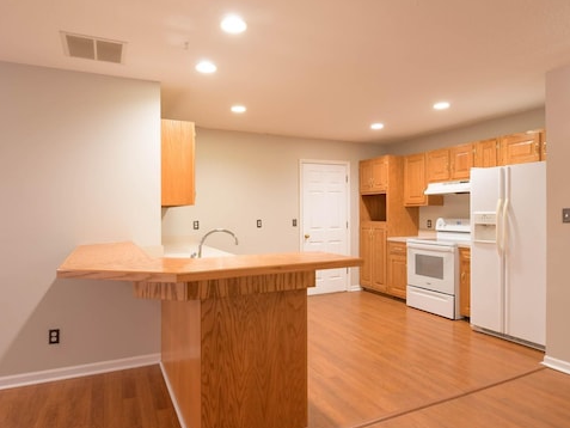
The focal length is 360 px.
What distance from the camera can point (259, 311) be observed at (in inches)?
74.2

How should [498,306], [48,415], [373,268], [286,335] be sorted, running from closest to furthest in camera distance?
[286,335]
[48,415]
[498,306]
[373,268]

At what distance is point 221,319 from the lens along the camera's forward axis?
1.80 m

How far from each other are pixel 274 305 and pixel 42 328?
206cm

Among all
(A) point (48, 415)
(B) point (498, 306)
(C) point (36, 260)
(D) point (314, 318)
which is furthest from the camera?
(D) point (314, 318)

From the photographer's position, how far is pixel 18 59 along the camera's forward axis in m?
2.69

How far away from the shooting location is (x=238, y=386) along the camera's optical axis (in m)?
1.84

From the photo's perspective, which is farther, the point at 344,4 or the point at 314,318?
the point at 314,318

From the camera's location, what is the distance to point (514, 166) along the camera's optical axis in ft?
11.8

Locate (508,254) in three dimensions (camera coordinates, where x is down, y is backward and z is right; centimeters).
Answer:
(40, -363, 223)

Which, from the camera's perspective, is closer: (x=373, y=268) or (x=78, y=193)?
(x=78, y=193)

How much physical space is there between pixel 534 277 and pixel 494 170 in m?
1.14

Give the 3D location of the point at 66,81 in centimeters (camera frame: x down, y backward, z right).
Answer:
(-105, -289, -174)

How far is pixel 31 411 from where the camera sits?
239cm

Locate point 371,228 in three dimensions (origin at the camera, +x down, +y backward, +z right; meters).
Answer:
(0.24, -5.83, 1.38)

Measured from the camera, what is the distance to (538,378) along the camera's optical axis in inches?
110

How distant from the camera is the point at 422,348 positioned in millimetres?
3439

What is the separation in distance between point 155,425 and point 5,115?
2.46 m

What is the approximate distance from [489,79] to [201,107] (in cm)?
279

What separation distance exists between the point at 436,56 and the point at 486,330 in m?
2.89

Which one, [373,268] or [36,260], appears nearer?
[36,260]

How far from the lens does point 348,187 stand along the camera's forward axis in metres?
5.95

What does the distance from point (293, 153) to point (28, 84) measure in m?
3.43
